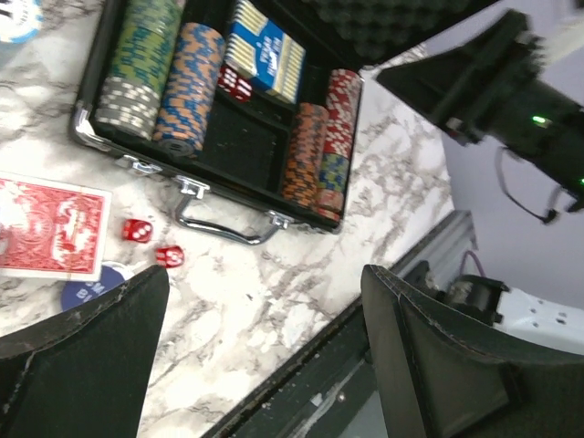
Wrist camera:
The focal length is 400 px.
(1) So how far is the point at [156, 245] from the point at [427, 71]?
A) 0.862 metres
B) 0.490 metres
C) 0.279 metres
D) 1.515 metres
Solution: C
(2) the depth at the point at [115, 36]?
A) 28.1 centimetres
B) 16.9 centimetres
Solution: A
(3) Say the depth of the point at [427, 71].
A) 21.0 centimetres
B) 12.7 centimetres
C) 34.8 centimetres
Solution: C
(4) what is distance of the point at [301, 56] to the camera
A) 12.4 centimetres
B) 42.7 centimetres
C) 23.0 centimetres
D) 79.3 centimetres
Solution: B
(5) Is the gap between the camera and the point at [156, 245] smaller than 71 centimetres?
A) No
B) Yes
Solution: B
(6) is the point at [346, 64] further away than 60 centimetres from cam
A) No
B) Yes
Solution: A
